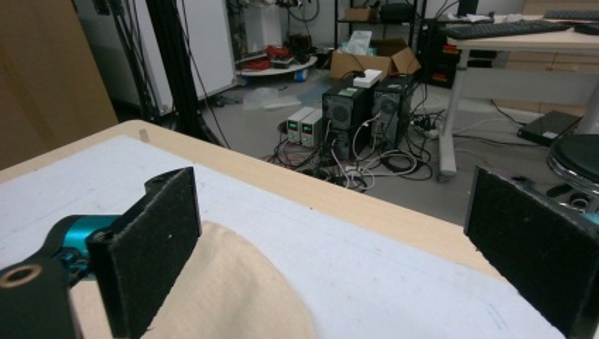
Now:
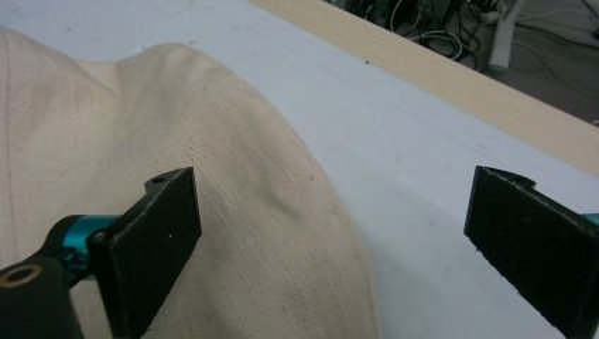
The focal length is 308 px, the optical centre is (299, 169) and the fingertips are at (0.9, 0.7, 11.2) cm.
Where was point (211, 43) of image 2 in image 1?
[217, 210]
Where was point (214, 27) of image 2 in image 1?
[218, 199]
